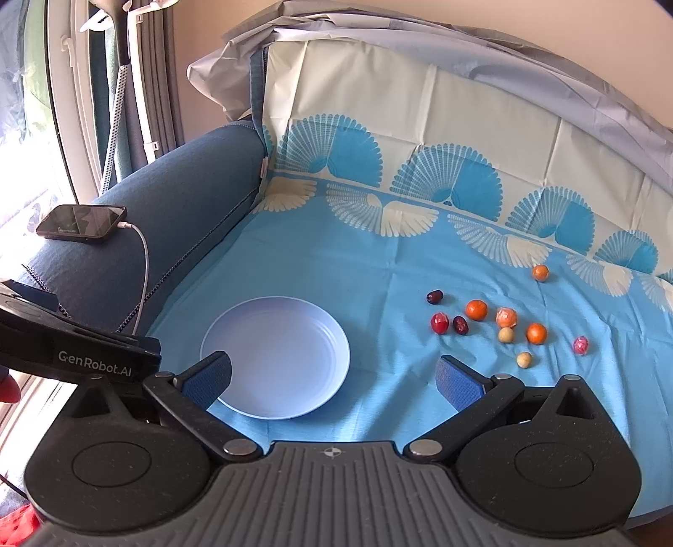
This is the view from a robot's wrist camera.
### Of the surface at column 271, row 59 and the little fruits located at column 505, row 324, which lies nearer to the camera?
the little fruits located at column 505, row 324

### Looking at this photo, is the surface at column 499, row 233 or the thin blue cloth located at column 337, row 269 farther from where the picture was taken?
the surface at column 499, row 233

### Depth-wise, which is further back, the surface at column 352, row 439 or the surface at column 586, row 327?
the surface at column 586, row 327

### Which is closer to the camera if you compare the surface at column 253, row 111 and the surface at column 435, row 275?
the surface at column 435, row 275

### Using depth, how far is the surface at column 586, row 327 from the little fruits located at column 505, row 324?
8.7 inches

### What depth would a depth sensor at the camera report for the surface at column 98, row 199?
16.3 inches

